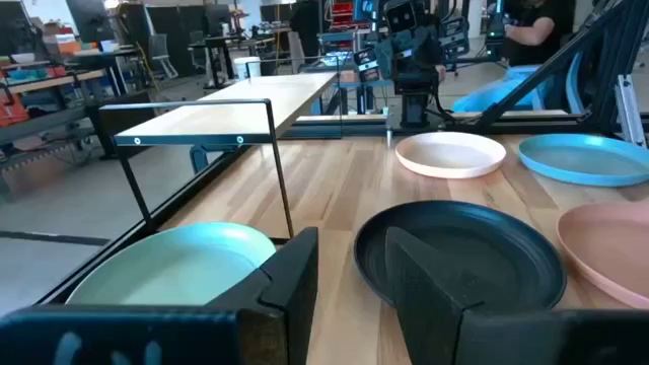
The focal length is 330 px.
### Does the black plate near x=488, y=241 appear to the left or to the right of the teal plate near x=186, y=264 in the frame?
right

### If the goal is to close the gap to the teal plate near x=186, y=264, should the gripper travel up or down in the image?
down

